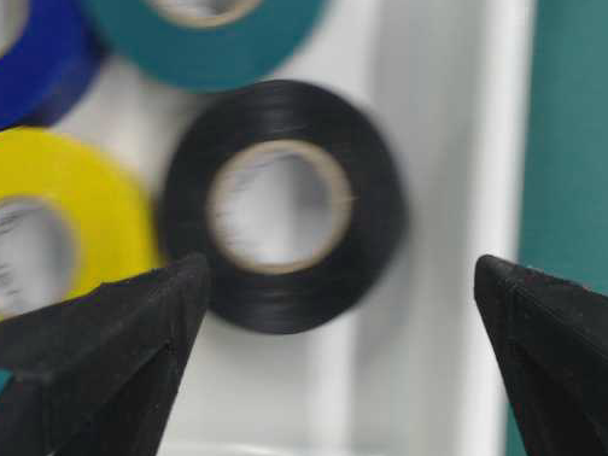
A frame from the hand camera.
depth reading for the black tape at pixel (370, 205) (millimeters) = 202
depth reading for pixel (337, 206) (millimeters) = 203
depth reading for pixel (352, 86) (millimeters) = 224
